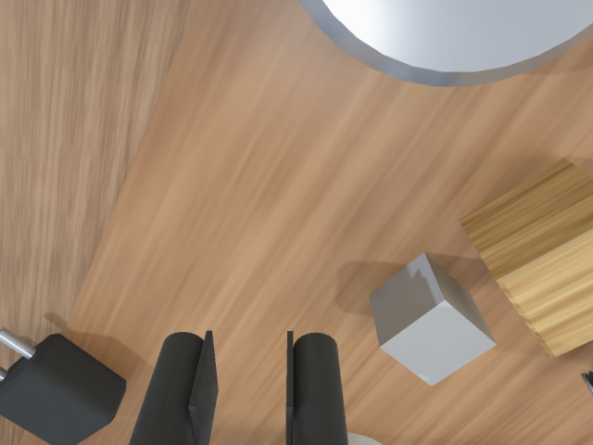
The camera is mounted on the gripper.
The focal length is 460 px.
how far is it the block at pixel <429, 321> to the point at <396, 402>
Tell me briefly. 8 cm
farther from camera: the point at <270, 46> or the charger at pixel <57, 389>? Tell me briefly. the charger at pixel <57, 389>
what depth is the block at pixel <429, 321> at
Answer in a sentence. I'd estimate 14 cm.
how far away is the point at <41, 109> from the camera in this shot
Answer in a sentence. Its depth is about 14 cm.
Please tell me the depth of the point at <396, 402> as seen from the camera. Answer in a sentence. It's 20 cm away.
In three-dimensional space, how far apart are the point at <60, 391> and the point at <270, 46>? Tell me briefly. roughly 14 cm
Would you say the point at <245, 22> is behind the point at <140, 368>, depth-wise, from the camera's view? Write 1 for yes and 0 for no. 0
